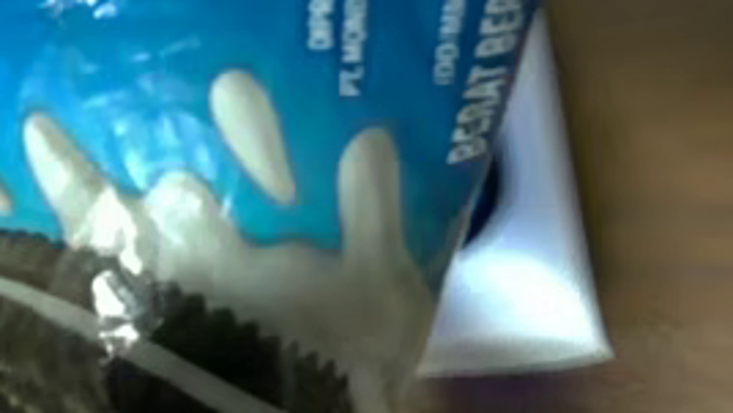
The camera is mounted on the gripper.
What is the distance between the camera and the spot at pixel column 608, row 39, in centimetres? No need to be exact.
approx. 22 cm
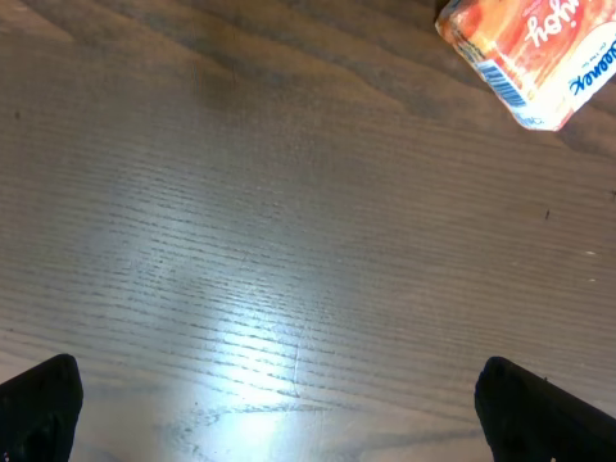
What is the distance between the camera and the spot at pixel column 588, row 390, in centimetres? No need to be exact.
approx. 29 cm
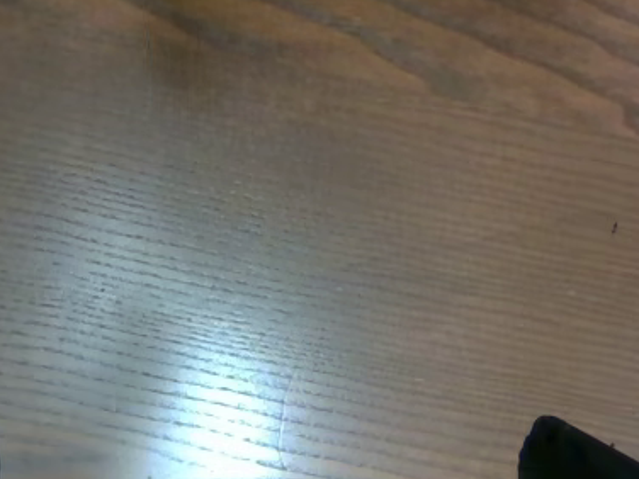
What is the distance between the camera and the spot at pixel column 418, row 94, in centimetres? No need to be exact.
approx. 22 cm
